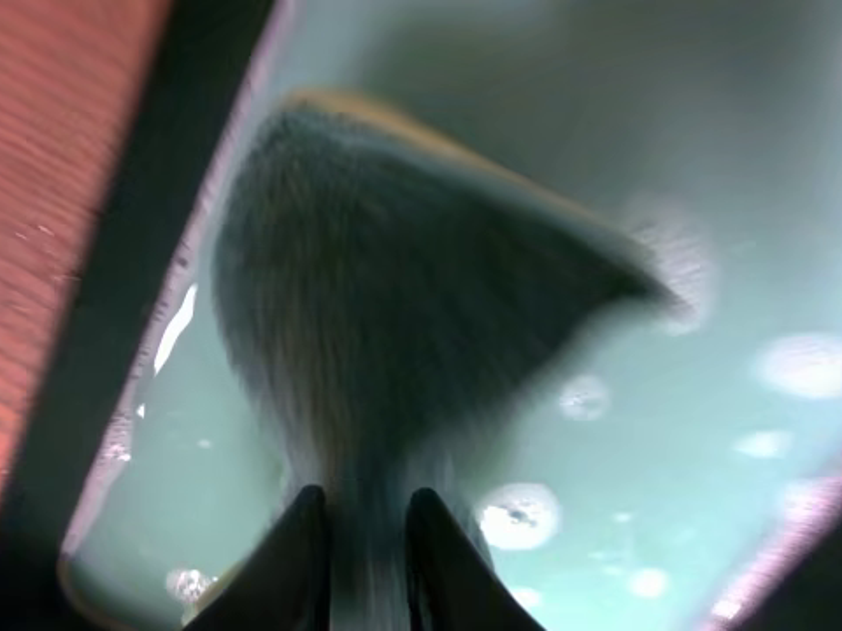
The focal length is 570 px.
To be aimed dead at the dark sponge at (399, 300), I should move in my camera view up.
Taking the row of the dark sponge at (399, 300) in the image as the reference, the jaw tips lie below it.
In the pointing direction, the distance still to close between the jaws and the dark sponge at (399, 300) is 0.039 m.
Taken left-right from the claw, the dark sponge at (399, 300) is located 0.007 m to the right.
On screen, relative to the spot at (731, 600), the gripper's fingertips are higher.
